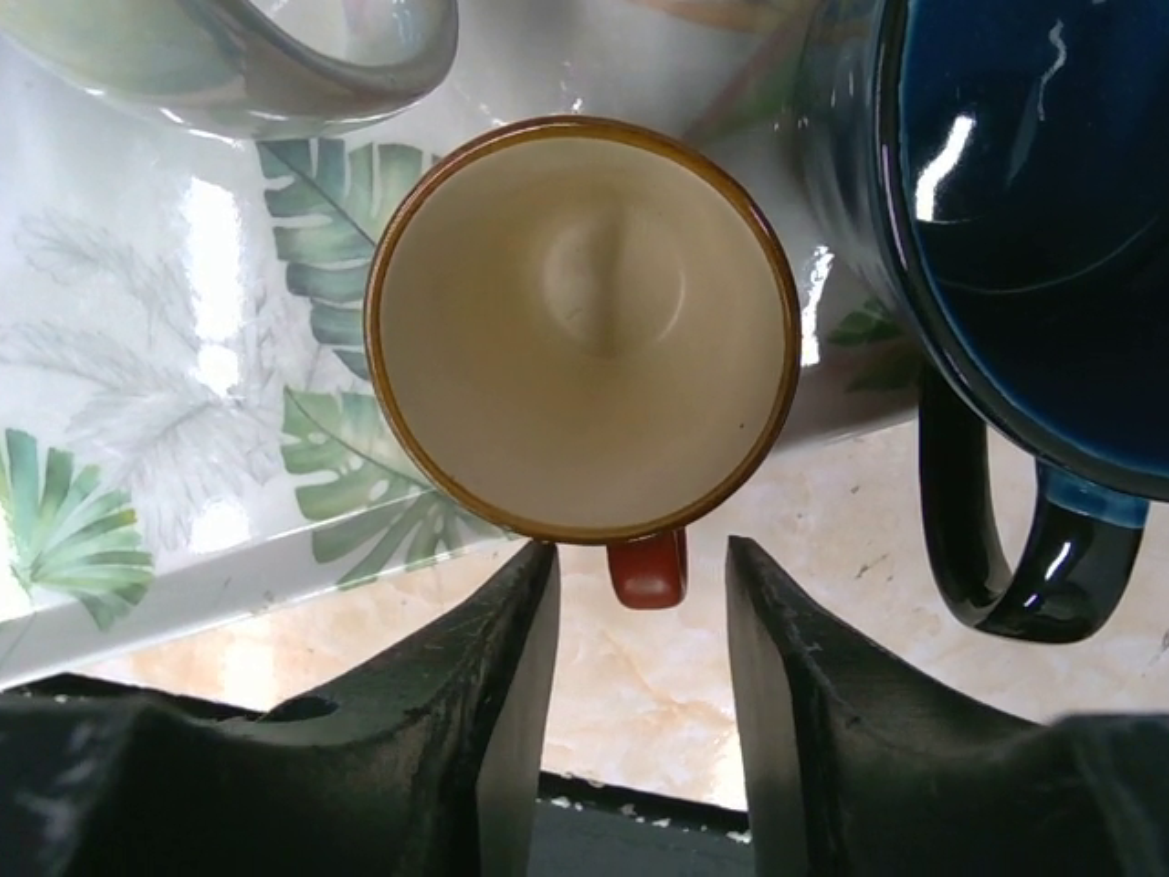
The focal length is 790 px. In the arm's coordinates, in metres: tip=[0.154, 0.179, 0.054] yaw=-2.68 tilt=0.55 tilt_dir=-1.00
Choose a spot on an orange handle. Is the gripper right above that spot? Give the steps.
Orange handle: pixel (649, 565)
Where the gripper would land: (642, 552)
Offset right in the picture ~ 0.002 m
Offset up in the picture ~ 0.004 m
Picture right, in the arm's axes = (cos(yaw), sin(yaw)) = (cos(-2.68), sin(-2.68)) = (-0.895, -0.445)
Picture up, in the arm's axes = (-sin(yaw), cos(yaw)) = (0.445, -0.895)
Move = offset right * picture right + offset up * picture up = 0.002 * (-0.895, -0.445) + 0.004 * (0.445, -0.895) = (0.000, -0.004) m
Target = tip + move = (0.154, 0.179) + (0.000, -0.004) = (0.154, 0.175) m
Distance to move = sqrt(0.000**2 + (-0.004)**2) = 0.004 m
Lined up (within 0.02 m)? 0.004 < 0.02, so yes
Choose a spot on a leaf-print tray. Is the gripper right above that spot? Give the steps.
Leaf-print tray: pixel (154, 479)
Where the gripper would land: (642, 552)
Offset right in the picture ~ -0.121 m
Offset up in the picture ~ -0.003 m
Picture right, in the arm's axes = (cos(yaw), sin(yaw)) = (cos(-2.68), sin(-2.68)) = (-0.895, -0.445)
Picture up, in the arm's axes = (-sin(yaw), cos(yaw)) = (0.445, -0.895)
Move = offset right * picture right + offset up * picture up = -0.121 * (-0.895, -0.445) + (-0.003) * (0.445, -0.895) = (0.107, 0.057) m
Target = tip + move = (0.154, 0.179) + (0.107, 0.057) = (0.261, 0.236) m
Distance to move = sqrt(0.107**2 + 0.057**2) = 0.121 m
Lined up (within 0.02 m)? 0.121 >= 0.02, so no
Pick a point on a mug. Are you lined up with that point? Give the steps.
Mug: pixel (579, 309)
Where the gripper would land: (642, 552)
Offset right in the picture ~ -0.009 m
Offset up in the picture ~ 0.046 m
Picture right, in the arm's axes = (cos(yaw), sin(yaw)) = (cos(-2.68), sin(-2.68)) = (-0.895, -0.445)
Picture up, in the arm's axes = (-sin(yaw), cos(yaw)) = (0.445, -0.895)
Move = offset right * picture right + offset up * picture up = -0.009 * (-0.895, -0.445) + 0.046 * (0.445, -0.895) = (0.029, -0.037) m
Target = tip + move = (0.154, 0.179) + (0.029, -0.037) = (0.183, 0.142) m
Distance to move = sqrt(0.029**2 + (-0.037)**2) = 0.047 m
Lined up (within 0.02 m)? 0.047 >= 0.02, so no
